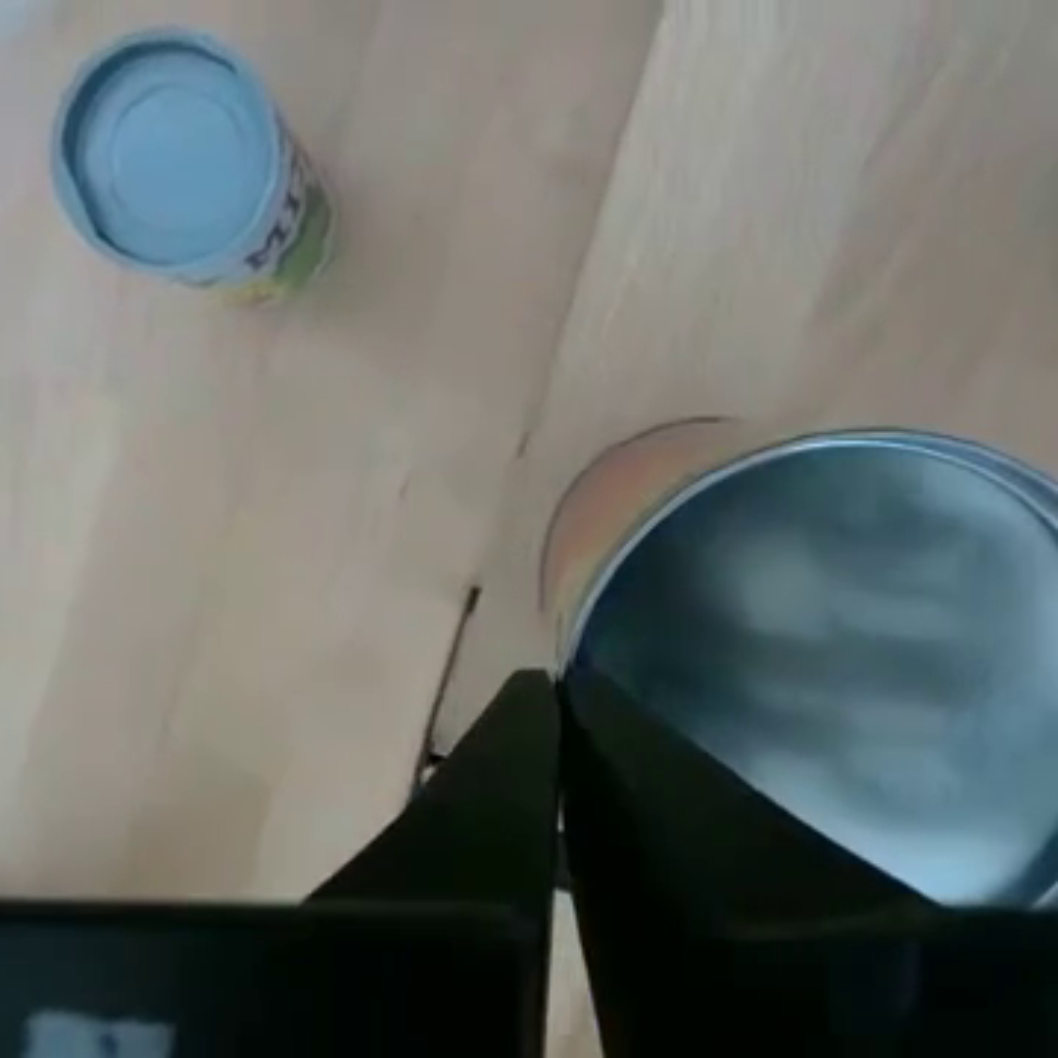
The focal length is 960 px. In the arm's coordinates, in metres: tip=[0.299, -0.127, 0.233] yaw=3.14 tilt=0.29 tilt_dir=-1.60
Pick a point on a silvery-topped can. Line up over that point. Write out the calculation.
Silvery-topped can: pixel (189, 180)
Spot straight below the gripper: (486, 552)
Error right in the image ≈ -0.084 m
Error up in the image ≈ 0.110 m
Image right, in the arm's axes = (cos(yaw), sin(yaw)) = (cos(3.14), sin(3.14)) = (-1.000, 0.002)
Image up, in the arm's axes = (-sin(yaw), cos(yaw)) = (-0.002, -1.000)
Move = error right × image right + error up × image up = -0.084 × (-1.000, 0.002) + 0.110 × (-0.002, -1.000) = (0.084, -0.110) m
Goal = tip + move = (0.299, -0.127) + (0.084, -0.110) = (0.383, -0.237) m
Length of the move = √(0.084² + (-0.110)²) = 0.138 m
Already lined up (within 0.02 m)? 0.138 ≥ 0.02, so no
